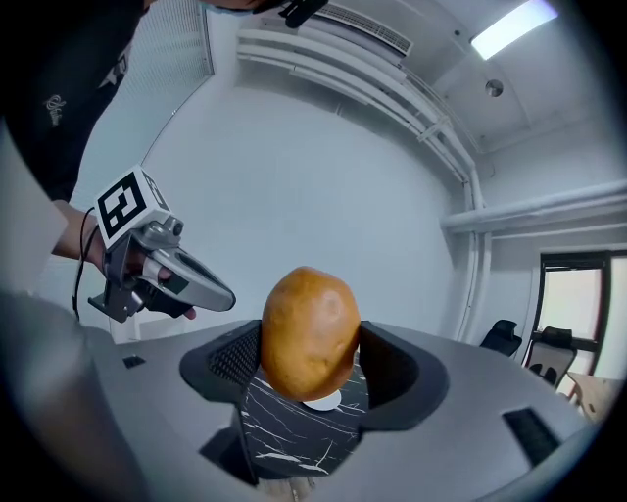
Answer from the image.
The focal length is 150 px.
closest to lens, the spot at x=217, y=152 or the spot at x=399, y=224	spot at x=217, y=152
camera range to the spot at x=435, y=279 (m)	1.4
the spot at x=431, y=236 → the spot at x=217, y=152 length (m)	2.3
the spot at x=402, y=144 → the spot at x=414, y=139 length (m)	0.4
